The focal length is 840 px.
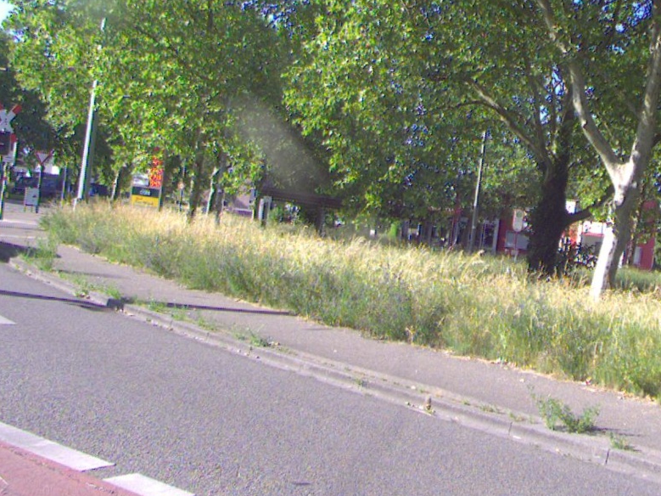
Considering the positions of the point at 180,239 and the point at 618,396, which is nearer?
the point at 618,396

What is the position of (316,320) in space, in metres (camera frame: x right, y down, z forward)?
(-0.18, 1.05, 12.80)

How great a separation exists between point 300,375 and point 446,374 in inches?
65.4

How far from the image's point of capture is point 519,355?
33.8ft

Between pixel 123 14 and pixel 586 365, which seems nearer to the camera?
pixel 586 365

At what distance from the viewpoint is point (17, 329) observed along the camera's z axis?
1024cm

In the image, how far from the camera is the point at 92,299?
1431 centimetres

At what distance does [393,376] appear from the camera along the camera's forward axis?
30.0 ft

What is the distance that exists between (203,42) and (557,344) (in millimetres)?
18116

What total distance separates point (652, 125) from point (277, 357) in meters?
13.3

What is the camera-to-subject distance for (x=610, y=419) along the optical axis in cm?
780

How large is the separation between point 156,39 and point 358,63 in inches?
366

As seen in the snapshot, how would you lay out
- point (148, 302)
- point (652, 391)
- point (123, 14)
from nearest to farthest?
point (652, 391)
point (148, 302)
point (123, 14)

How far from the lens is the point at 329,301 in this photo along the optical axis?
1304cm

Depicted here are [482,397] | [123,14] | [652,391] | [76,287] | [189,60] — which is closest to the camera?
[482,397]

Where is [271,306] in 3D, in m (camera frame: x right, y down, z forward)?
(-0.92, 0.94, 14.31)

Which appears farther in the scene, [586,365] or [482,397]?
[586,365]

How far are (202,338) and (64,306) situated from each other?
9.06 ft

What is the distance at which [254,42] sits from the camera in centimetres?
2921

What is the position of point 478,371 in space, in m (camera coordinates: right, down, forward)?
(1.77, 1.41, 9.77)

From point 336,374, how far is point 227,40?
22.0 meters

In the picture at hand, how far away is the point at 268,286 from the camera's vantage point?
46.8 feet

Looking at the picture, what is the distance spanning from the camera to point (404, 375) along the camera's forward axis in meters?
9.21
